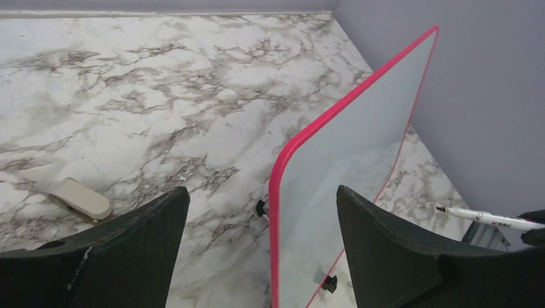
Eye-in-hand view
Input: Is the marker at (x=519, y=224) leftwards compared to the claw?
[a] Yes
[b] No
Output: [b] No
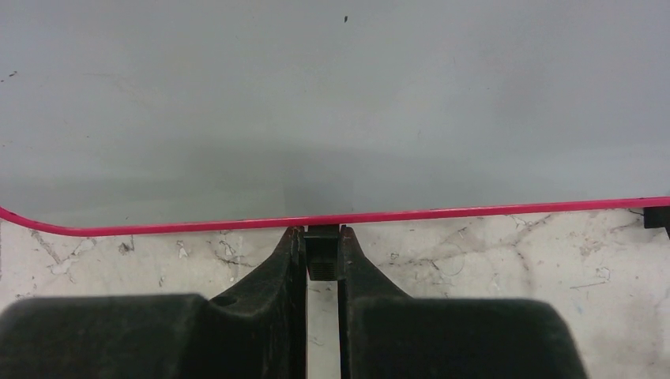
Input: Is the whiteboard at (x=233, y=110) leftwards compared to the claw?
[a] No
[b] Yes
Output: [b] Yes
